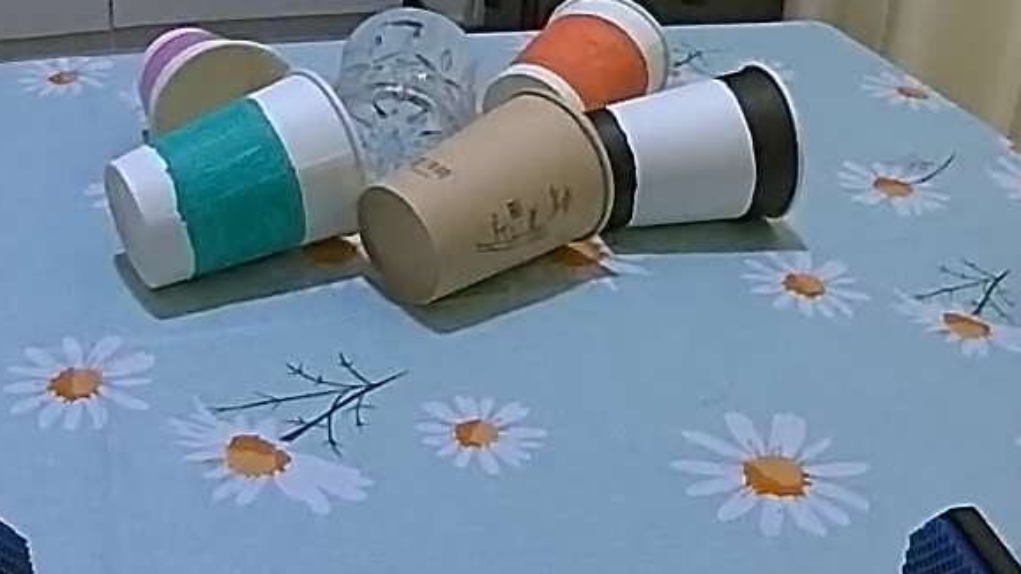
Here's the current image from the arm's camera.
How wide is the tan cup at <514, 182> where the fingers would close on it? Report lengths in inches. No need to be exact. Around 2 inches across.
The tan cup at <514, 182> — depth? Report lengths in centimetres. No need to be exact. It's roughly 42 centimetres from the lens.
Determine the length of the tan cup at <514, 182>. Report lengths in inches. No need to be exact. 4 inches end to end.
